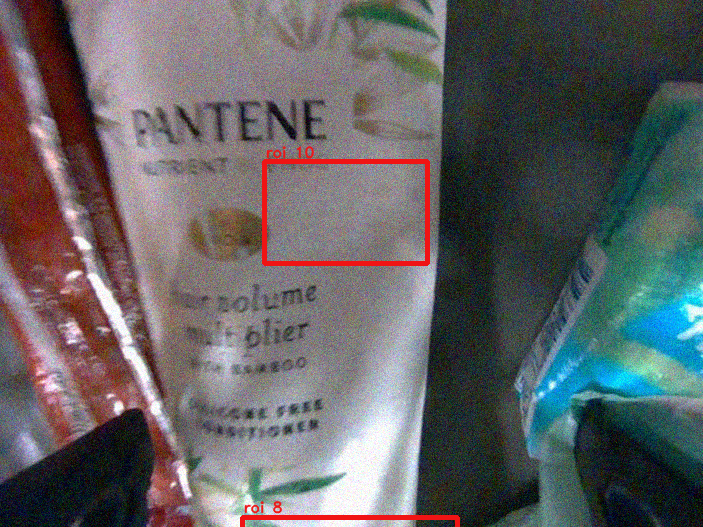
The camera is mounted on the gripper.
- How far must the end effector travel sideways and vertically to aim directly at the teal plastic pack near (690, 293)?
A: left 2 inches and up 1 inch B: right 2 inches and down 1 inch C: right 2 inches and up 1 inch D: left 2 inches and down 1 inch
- C
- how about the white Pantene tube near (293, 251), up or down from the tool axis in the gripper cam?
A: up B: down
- A
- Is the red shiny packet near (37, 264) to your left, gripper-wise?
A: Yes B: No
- A
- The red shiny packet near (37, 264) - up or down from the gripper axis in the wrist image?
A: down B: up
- B
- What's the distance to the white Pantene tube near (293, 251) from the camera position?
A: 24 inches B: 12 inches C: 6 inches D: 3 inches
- D
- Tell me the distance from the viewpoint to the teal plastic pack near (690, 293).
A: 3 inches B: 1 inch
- A
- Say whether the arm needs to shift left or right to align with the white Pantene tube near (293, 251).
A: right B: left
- B
